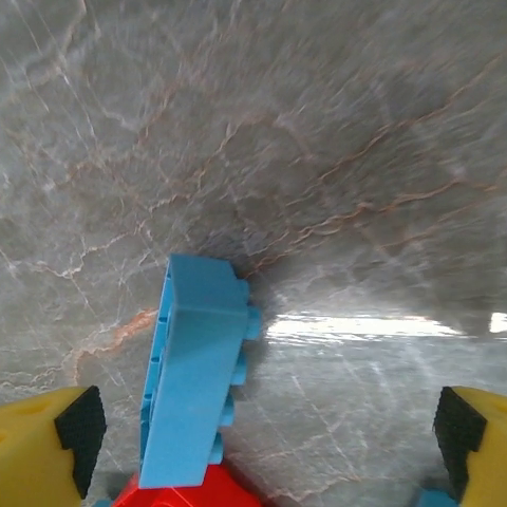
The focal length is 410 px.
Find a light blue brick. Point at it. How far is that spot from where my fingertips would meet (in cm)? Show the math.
Where the fingertips would meet: at (269, 405), depth ~ 9.3 cm
Light blue brick: at (194, 381), depth ~ 11.1 cm
Ahead = object depth - fingertip depth = 11.1 - 9.3 = 1.8 cm
Right of the fingertips ~ -2.0 cm
Down from the fingertips ~ 0.0 cm
Distance = sqrt(ahead**2 + right**2 + down**2) = sqrt(1.8**2 + (-2.0)**2 + 0.0**2) = 2.7 cm
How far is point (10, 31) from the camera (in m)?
0.130
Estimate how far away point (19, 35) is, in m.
0.130
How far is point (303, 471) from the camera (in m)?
0.149
